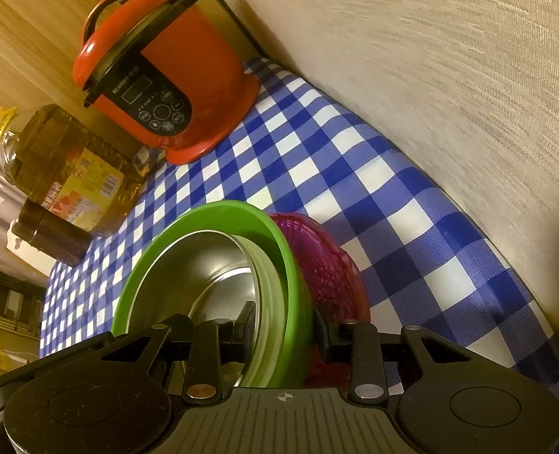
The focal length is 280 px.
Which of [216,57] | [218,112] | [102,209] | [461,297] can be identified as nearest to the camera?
[461,297]

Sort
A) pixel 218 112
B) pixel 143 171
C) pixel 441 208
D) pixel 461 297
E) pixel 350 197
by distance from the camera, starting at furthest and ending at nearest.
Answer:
1. pixel 143 171
2. pixel 218 112
3. pixel 350 197
4. pixel 441 208
5. pixel 461 297

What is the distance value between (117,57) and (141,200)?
271 mm

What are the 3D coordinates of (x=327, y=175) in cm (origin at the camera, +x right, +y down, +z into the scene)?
(4.5, -4.8, 26.3)

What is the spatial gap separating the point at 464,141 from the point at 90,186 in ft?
1.67

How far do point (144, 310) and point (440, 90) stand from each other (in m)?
0.21

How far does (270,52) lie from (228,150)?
23.4 centimetres

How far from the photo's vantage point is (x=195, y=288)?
0.573 ft

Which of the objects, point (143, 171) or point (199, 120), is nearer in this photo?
point (199, 120)

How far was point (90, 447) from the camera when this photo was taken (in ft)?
0.10

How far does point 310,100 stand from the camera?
0.34m

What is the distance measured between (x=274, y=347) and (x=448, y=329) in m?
0.12

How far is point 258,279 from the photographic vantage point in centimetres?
11.5

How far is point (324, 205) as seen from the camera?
25.0 centimetres

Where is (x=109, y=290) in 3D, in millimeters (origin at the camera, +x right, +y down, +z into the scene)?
(-279, 100, 400)

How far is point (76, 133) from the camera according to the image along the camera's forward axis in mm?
382

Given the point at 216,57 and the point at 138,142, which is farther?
the point at 138,142

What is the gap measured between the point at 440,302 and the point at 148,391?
0.17m

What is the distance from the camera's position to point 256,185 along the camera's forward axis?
0.31 metres

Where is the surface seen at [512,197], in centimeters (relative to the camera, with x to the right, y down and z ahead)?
(12.1, -1.7, 11.2)

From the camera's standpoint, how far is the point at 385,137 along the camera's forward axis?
0.26m

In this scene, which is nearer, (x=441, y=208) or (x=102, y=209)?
(x=441, y=208)

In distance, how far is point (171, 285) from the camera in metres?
0.17
